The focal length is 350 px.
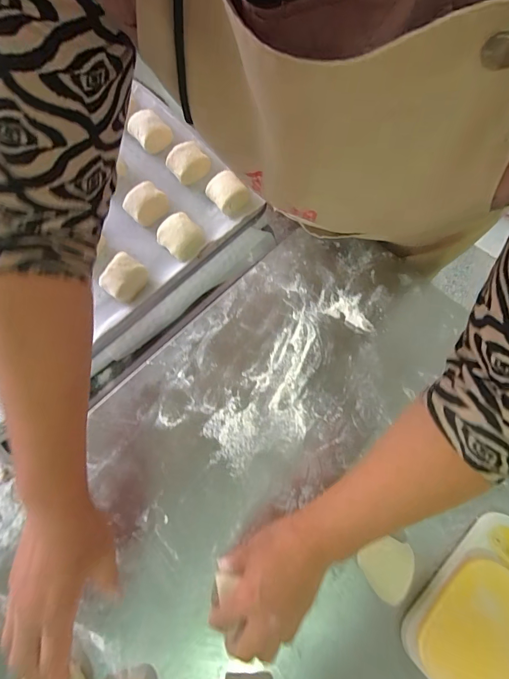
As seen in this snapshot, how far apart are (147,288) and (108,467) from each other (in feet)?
0.881

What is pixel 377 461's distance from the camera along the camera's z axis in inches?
12.28

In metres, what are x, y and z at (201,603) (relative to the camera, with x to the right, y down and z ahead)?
(-0.060, 0.299, 0.400)

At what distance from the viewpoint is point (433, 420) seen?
0.284 meters

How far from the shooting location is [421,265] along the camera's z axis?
55.5 cm

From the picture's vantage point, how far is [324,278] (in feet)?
1.783

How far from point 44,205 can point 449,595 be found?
54.6cm

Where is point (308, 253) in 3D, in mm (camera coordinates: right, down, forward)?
(85, -135, 557)

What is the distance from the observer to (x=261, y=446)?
45.7cm

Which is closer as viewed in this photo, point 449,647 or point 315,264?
point 449,647

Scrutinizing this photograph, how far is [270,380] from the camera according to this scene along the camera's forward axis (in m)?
0.484

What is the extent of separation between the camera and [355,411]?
478mm

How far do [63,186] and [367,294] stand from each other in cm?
41.9

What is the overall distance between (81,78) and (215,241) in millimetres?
371

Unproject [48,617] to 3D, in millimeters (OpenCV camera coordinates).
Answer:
(-167, 226, 287)

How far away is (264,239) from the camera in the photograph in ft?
2.138

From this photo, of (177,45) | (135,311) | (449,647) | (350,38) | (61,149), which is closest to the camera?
(350,38)

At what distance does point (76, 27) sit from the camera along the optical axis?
0.199 metres

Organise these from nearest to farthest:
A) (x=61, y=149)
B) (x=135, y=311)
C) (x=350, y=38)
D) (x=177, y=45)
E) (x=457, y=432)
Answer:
(x=350, y=38), (x=177, y=45), (x=61, y=149), (x=457, y=432), (x=135, y=311)

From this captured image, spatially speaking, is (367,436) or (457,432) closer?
(457,432)

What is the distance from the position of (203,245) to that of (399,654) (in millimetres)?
592

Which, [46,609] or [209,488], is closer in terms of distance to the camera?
[46,609]

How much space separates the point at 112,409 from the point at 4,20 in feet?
1.255
